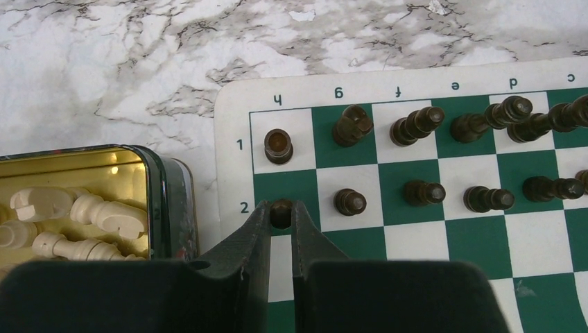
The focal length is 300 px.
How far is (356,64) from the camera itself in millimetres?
187

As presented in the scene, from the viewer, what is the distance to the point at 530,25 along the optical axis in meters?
0.192

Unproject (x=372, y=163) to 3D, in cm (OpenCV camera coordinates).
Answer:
(4.5, -0.4, 18.1)

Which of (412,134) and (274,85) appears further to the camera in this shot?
(274,85)

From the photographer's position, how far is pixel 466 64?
0.189 metres

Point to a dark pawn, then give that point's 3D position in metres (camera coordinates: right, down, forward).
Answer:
(281, 209), at (-0.008, 0.020, 0.155)

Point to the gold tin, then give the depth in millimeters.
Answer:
[167, 186], 136 millimeters

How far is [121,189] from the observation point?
17.3 centimetres

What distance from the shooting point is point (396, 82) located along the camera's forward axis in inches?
7.30

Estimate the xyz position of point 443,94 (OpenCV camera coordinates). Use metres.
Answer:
(0.091, -0.047, 0.185)

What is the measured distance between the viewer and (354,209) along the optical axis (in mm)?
153

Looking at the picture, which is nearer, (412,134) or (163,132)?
(412,134)

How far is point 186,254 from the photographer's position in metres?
0.154

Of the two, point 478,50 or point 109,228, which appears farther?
point 478,50

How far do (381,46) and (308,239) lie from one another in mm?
146

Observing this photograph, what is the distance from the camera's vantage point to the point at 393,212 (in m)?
0.178

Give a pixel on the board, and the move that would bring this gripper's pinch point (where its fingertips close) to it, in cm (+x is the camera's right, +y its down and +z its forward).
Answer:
(236, 125), offset (-2.9, -4.6, 3.2)

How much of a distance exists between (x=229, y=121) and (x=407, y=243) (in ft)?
0.421

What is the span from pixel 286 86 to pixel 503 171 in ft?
0.467

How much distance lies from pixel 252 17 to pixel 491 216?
0.627ft
